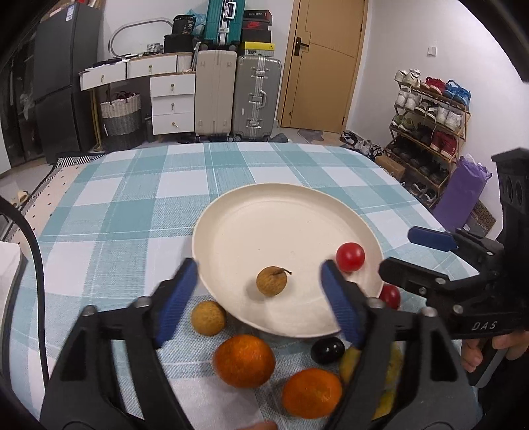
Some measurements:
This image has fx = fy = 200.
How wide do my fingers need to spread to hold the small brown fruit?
About 2.8 centimeters across.
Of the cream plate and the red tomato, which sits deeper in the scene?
I'd go with the cream plate.
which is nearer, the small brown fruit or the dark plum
It looks like the dark plum is nearer.
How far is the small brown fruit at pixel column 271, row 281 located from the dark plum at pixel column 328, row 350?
roughly 8.1 centimeters
